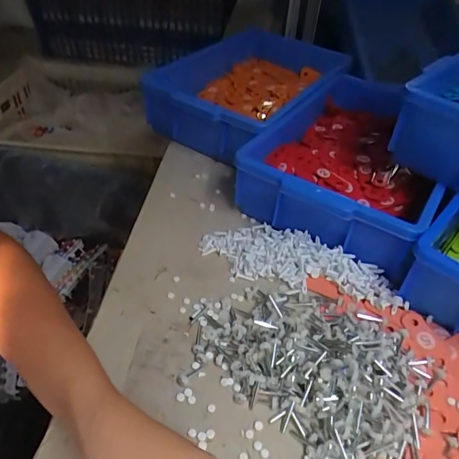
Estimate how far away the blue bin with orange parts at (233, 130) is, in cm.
73.7
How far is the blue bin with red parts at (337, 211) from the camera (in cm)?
58.9
